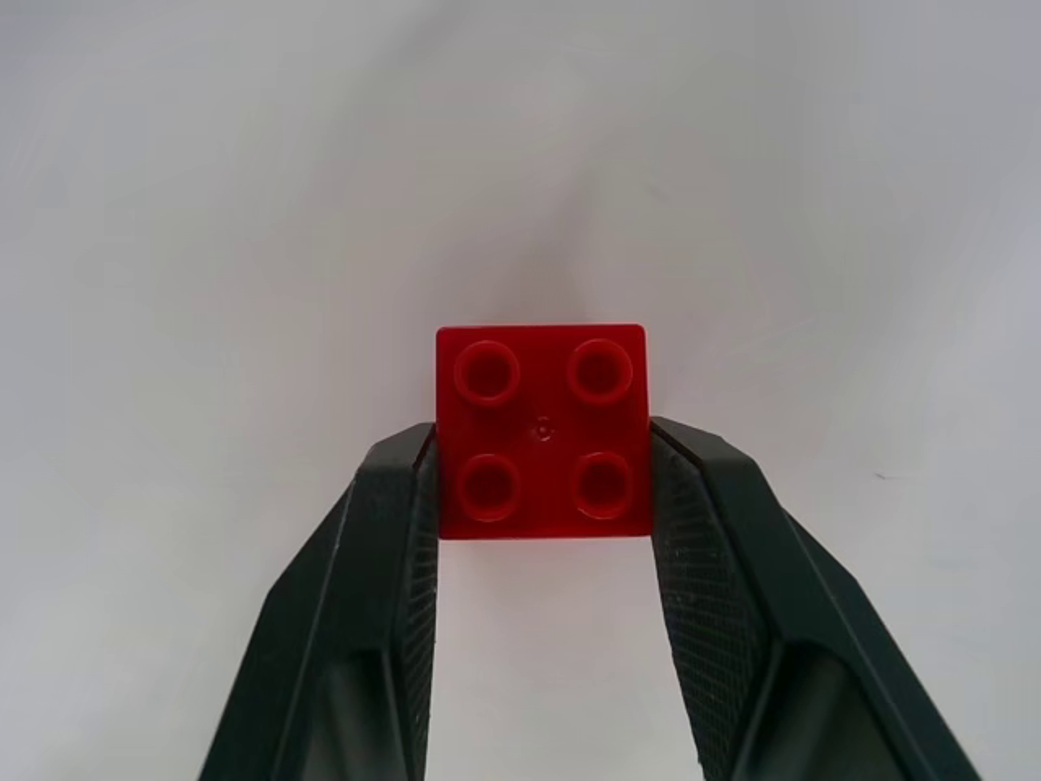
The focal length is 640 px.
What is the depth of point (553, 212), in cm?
14.4
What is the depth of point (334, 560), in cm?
6.5
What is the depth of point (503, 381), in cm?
9.1
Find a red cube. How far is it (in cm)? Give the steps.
Position in the image: (544, 422)
Opposite edges: (438, 433), (648, 429)
Size in pixels = √((648 - 438)² + (433 - 429)²) = 210 px
True size ≈ 3.0 cm
Distance from the camera = focal length × true size / size in pixels = 640 × 3.0 / 210 = 9.1 cm
